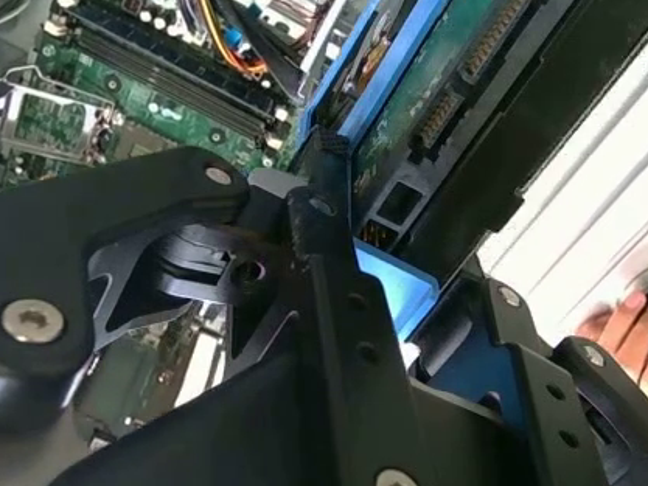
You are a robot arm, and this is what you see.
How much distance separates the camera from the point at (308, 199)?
Roughly 123 millimetres from the viewpoint.
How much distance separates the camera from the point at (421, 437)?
Roughly 75 millimetres from the viewpoint.
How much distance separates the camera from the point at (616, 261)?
Roughly 473 millimetres from the viewpoint.
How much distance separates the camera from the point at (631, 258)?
Roughly 470 millimetres from the viewpoint.
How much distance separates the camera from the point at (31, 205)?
Roughly 86 millimetres from the viewpoint.
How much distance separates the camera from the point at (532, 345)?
Roughly 118 millimetres from the viewpoint.
